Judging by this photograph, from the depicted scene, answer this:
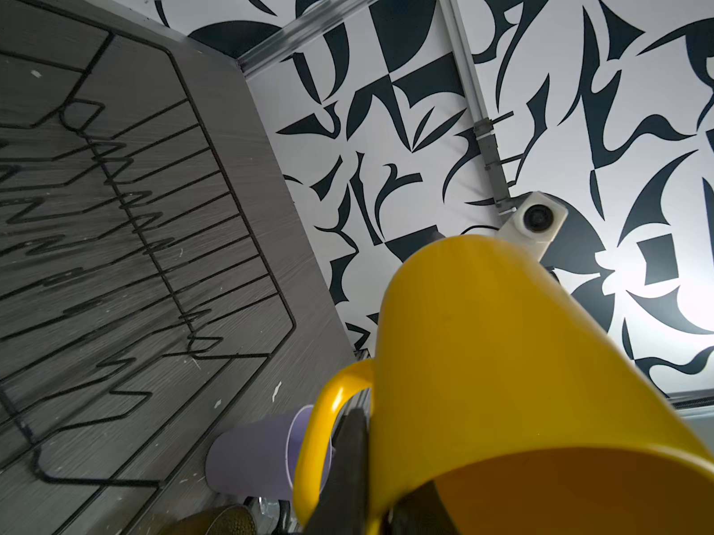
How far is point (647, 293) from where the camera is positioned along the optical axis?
1.981ft

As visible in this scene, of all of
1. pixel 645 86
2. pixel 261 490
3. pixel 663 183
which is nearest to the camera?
pixel 261 490

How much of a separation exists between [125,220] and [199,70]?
33.0 cm

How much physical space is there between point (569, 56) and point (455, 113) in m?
0.222

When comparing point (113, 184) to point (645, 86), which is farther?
point (645, 86)

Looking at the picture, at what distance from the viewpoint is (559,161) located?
584 mm

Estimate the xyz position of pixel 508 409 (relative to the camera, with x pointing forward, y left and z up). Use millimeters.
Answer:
(58, -30, -26)

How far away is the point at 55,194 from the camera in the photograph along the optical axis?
0.306 m

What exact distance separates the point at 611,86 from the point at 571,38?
4.52 inches

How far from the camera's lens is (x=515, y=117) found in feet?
1.918

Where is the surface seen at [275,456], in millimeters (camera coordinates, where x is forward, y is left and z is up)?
(320, 83, -181)

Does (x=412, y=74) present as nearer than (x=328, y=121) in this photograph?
Yes

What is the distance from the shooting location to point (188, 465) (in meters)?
0.356

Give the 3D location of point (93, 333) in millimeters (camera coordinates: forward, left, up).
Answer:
(307, 252, -59)

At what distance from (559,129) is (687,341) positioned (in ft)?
1.697

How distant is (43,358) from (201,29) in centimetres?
56.7

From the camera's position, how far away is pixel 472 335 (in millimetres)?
76

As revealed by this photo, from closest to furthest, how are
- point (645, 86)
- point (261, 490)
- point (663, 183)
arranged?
point (261, 490) < point (645, 86) < point (663, 183)

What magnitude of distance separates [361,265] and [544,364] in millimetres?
718

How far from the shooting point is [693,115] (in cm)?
50.0

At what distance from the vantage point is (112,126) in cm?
37.2

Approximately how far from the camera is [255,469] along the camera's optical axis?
333 millimetres
